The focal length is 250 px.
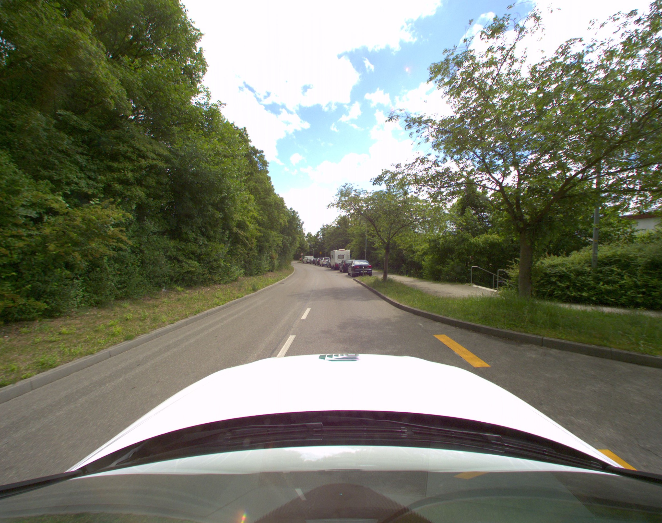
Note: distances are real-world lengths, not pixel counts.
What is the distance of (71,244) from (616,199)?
493 inches

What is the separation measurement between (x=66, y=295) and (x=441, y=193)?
9.09 meters

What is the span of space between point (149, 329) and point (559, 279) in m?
11.8

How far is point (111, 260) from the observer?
22.2 ft

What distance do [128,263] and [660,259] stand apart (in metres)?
15.1

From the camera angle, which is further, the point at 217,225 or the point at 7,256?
the point at 217,225

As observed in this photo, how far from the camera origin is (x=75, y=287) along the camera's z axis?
571cm

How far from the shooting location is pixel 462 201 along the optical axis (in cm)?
1610

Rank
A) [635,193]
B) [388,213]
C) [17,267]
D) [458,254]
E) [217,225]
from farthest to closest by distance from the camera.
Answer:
1. [458,254]
2. [217,225]
3. [388,213]
4. [635,193]
5. [17,267]

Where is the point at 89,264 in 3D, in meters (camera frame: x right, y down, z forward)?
(-5.81, 0.11, 5.85)

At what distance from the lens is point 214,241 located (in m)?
11.4

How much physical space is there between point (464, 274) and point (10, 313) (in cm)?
1668

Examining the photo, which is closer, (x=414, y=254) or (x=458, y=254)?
(x=458, y=254)

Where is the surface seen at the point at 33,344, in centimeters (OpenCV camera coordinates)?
(-483, 134, 396)

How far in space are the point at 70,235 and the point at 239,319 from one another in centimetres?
395

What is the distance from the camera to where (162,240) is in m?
8.82

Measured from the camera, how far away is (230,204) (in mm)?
11805

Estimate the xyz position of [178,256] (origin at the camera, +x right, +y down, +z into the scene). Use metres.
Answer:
(-5.94, -0.16, 9.39)

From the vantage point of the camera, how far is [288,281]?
1872 centimetres

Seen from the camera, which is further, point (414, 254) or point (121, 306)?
point (414, 254)

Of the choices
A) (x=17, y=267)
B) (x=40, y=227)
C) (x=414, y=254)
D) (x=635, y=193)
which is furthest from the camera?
(x=414, y=254)

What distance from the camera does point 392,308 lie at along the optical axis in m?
7.71

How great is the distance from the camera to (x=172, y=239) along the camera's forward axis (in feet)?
31.5
